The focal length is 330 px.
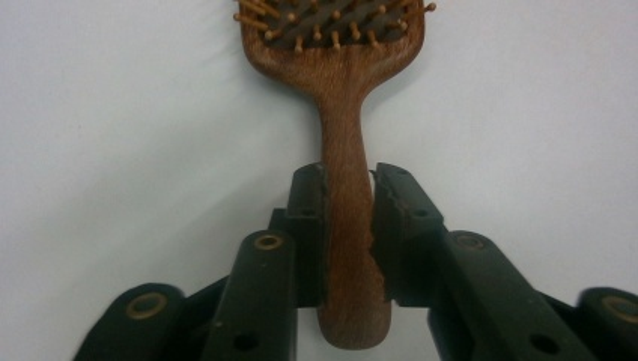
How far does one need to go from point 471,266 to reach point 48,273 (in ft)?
0.576

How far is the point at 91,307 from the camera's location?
0.145 meters

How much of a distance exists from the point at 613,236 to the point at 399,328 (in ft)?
0.347

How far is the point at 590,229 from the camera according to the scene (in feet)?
0.484

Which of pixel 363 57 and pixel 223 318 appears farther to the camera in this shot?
pixel 363 57

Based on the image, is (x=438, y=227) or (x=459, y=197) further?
(x=459, y=197)

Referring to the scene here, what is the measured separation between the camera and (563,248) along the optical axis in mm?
147

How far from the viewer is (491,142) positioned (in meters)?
0.153

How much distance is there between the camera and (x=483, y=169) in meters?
0.151

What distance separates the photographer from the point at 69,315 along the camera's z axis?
0.145m

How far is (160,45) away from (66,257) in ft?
0.357

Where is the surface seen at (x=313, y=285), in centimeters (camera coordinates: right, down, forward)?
(-0.1, 2.6, 8.1)

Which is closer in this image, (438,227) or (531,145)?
(438,227)

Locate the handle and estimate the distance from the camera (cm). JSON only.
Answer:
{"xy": [346, 226], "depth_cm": 11.2}

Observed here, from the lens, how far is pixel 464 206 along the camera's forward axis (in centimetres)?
14.9

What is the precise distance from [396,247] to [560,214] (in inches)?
4.46

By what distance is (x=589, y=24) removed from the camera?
0.159m

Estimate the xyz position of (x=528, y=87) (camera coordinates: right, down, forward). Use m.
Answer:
(0.101, -0.045, 0.155)
